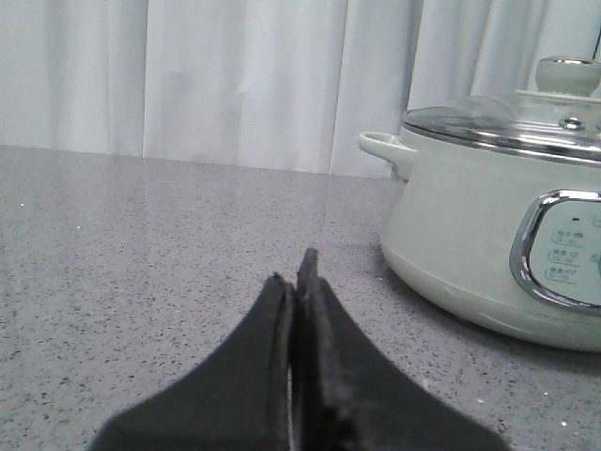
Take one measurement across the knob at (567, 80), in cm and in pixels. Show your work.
Actual size ≈ 2.7 cm
Edge pixels: (567, 94), (569, 58)
Size in the image = √((569 - 567)² + (94 - 58)²) = 36 px
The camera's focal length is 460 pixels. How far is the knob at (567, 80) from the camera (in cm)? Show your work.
Depth = focal length · actual size / size in the image = 460 · 2.7 / 36 = 34.5 cm
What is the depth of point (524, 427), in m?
0.243
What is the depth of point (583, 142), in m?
0.275
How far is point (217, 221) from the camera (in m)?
0.512
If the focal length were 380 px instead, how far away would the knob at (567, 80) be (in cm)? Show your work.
Depth = focal length · actual size / size in the image = 380 · 2.7 / 36 = 28.5 cm
